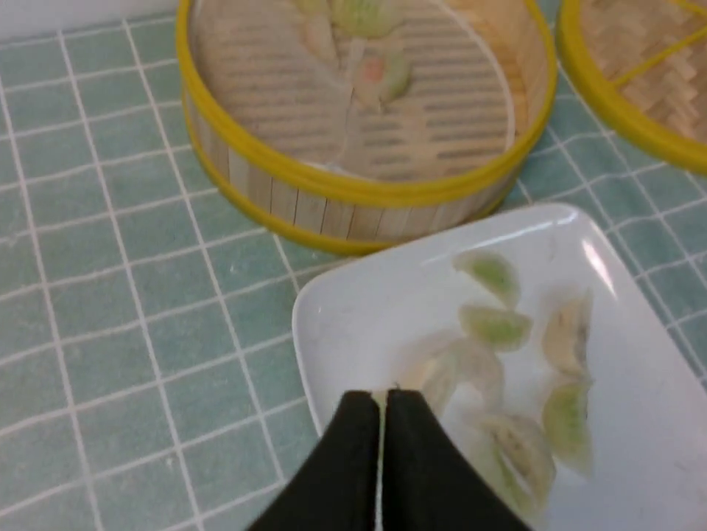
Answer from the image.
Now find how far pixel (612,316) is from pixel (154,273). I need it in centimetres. 31 centimetres
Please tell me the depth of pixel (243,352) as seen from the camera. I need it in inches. 16 inches
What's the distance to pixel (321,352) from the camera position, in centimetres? 40 centimetres
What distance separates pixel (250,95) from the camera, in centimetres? 45 centimetres
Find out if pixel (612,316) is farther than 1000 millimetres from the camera nope
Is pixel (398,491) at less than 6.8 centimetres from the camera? nope
